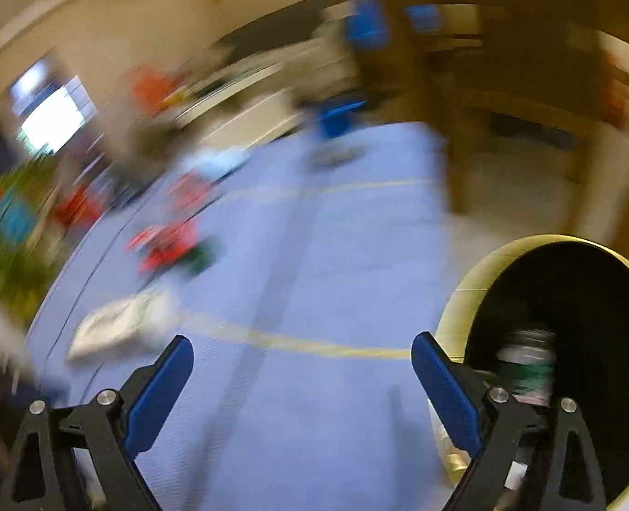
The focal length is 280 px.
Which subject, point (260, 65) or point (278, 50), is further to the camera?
point (278, 50)

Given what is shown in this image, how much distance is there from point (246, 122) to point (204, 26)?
9.056 ft

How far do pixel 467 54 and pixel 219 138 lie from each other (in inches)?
46.54

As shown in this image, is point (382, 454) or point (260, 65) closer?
point (382, 454)

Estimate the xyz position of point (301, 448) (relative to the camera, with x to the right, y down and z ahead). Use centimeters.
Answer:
(-0.6, 10.1, 12.4)

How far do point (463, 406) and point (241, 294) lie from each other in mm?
178

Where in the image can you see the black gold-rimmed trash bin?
(575, 357)

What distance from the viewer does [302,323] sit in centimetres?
18.0

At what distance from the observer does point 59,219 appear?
4.448 ft

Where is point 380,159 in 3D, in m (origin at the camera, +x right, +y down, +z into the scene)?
(0.069, -0.100, 0.280)

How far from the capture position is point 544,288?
20.5 cm

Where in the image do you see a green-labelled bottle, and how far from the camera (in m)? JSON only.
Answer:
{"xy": [527, 366], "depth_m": 0.214}

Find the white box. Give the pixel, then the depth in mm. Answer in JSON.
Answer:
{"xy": [123, 325], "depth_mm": 187}

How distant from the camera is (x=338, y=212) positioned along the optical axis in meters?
0.244

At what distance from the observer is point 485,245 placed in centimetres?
69.2

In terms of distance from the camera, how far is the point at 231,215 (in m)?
0.291

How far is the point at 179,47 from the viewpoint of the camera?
2497 millimetres

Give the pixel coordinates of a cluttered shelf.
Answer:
[22, 219]

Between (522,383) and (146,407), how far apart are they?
0.315 meters

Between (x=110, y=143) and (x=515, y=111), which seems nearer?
(x=515, y=111)

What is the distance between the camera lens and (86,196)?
1.584m
